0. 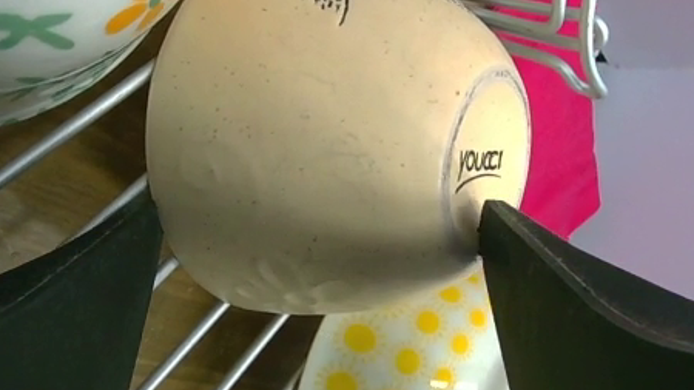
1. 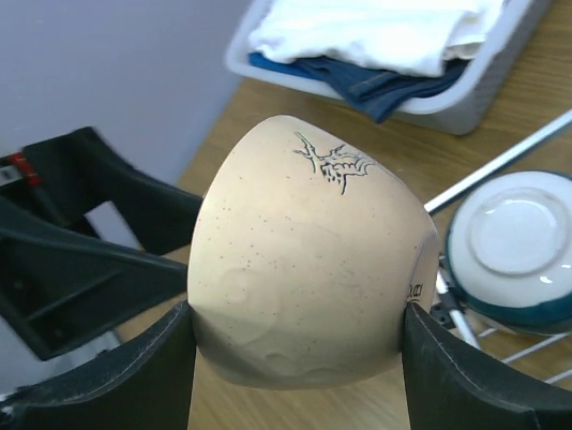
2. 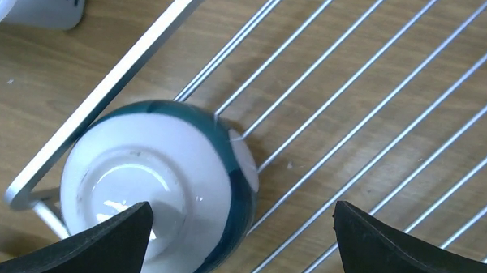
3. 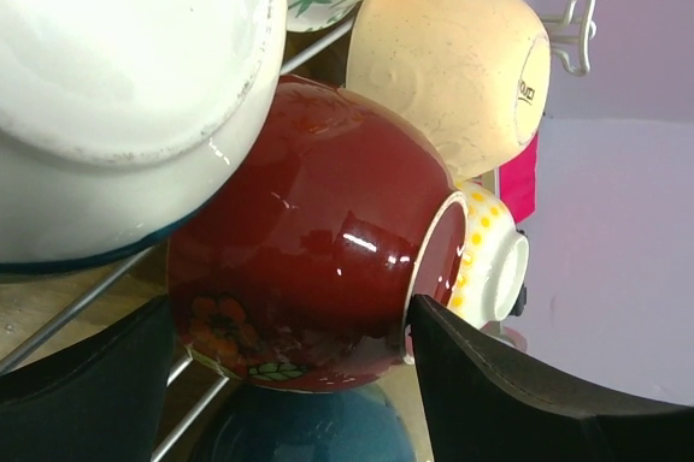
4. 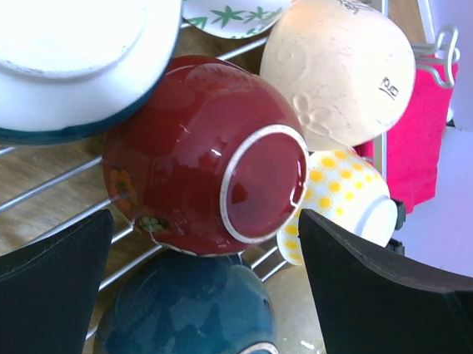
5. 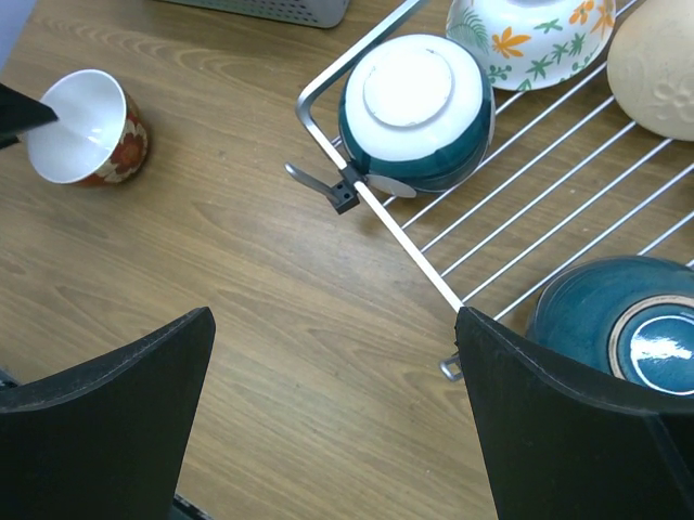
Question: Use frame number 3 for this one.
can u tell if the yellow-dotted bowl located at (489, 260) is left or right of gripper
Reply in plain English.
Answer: To reach the yellow-dotted bowl located at (489, 260), the hand has to go right.

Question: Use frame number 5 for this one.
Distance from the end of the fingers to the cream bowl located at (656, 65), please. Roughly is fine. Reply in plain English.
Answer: The Euclidean distance from the gripper fingertips to the cream bowl located at (656, 65) is 27 centimeters.

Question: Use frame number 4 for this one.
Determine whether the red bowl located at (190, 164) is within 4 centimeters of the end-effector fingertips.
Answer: Yes

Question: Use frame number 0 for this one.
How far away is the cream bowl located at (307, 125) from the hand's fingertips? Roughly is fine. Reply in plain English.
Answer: Distance from the claw tips to the cream bowl located at (307, 125) is estimated at 3 centimeters.

